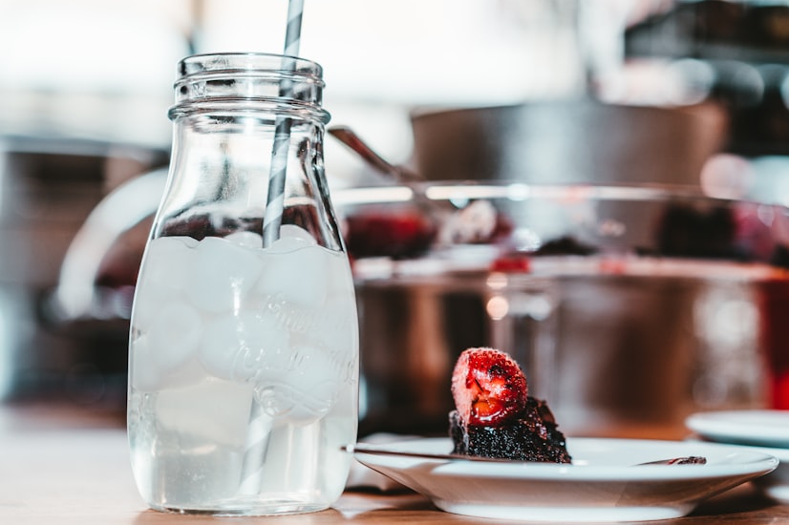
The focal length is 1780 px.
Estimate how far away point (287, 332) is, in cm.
55.4
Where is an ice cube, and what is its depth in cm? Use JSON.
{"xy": [305, 384], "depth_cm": 55.3}
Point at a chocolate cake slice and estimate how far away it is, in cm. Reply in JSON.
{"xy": [501, 411], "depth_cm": 58.7}
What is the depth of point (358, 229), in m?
0.827
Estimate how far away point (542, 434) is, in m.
0.590
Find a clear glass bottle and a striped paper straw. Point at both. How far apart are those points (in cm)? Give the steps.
Clear glass bottle: at (242, 305), depth ~ 55.3 cm
Striped paper straw: at (273, 219), depth ~ 56.1 cm
Difference across the image ~ 2.8 cm
Depth difference = 56.1 - 55.3 = 0.8 cm
Total distance = sqrt(difference across the image**2 + depth difference**2) = sqrt(2.8**2 + 0.8**2) = 2.9 cm
